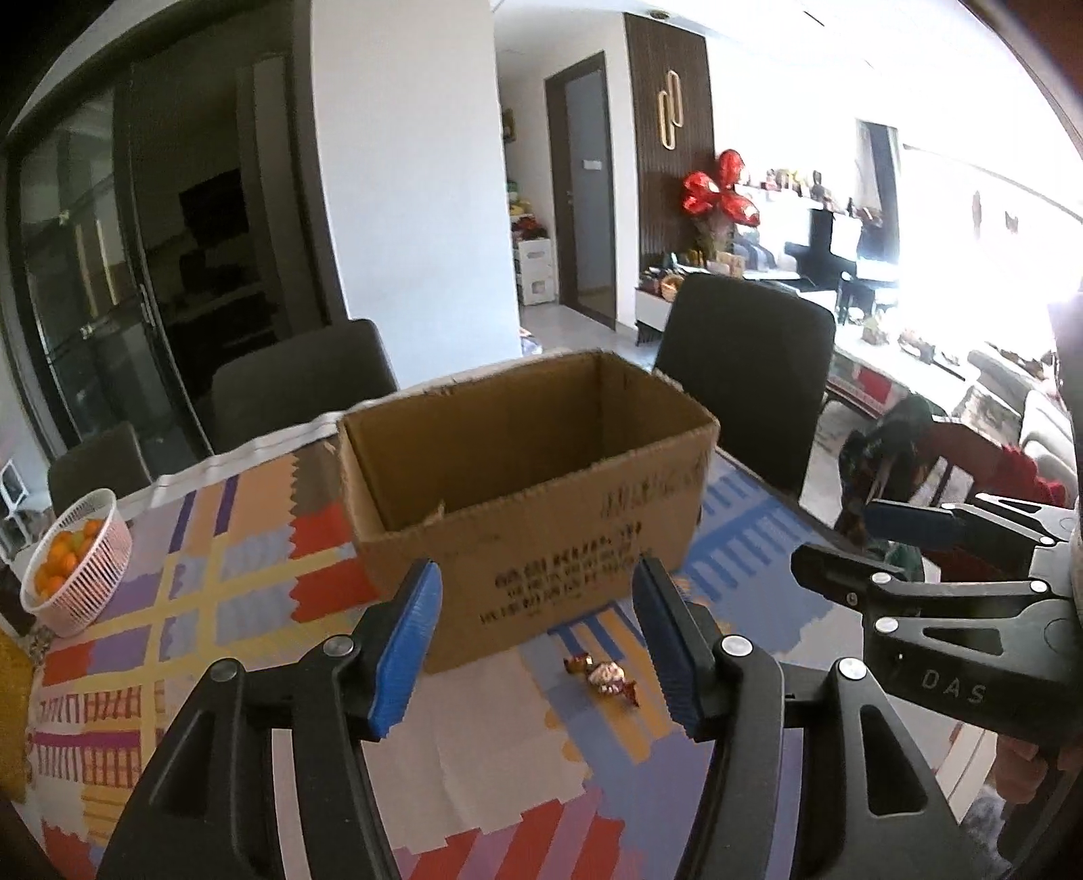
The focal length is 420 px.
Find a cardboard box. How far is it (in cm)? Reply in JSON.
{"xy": [491, 444], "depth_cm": 35.9}
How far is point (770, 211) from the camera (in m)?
2.485
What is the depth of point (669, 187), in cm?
211.2
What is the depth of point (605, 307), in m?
3.270
